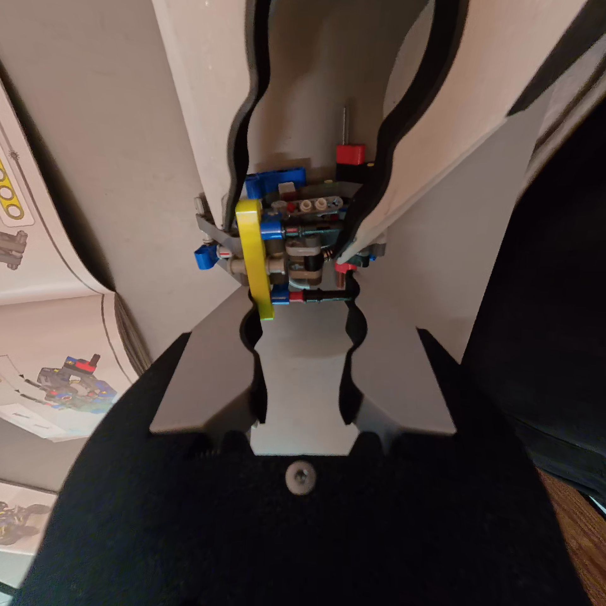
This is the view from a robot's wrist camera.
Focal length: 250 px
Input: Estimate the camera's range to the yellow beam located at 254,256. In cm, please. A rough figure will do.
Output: 10 cm
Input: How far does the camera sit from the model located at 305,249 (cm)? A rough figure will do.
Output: 11 cm
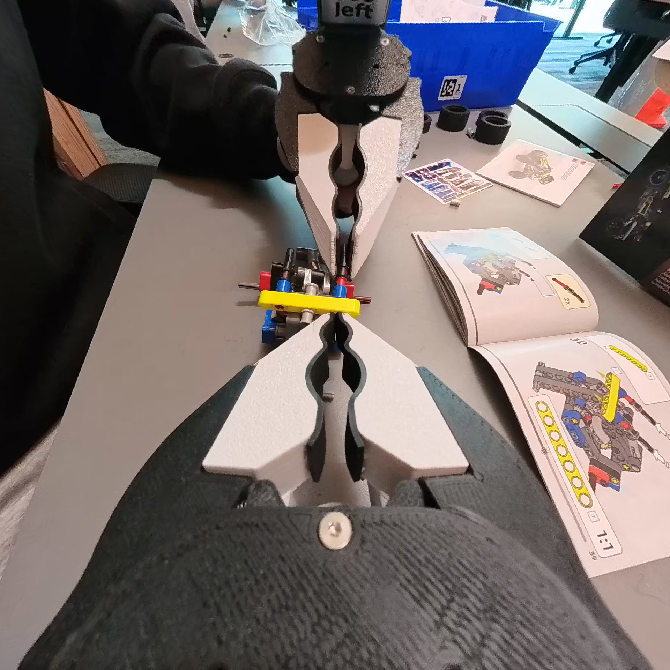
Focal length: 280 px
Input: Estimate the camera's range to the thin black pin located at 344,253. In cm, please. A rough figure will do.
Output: 17 cm
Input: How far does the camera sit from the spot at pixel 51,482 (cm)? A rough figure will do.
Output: 15 cm
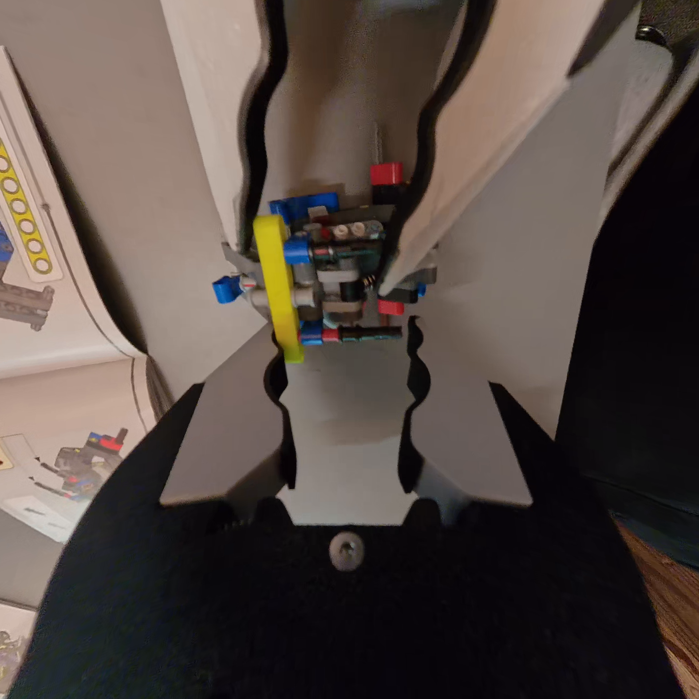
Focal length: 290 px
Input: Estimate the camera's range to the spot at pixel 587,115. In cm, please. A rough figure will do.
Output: 15 cm
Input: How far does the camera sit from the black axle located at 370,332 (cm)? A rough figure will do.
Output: 11 cm
